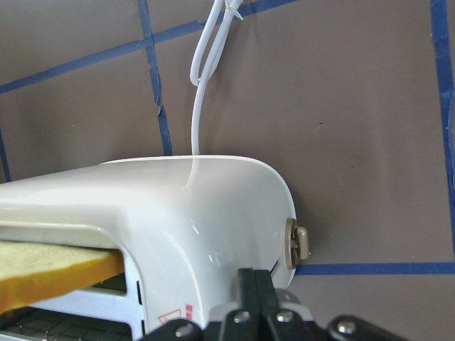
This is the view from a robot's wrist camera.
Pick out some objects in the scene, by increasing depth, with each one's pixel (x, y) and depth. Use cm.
- yellow bread slice: [30, 273], 13.8 cm
- white toaster: [183, 228], 15.5 cm

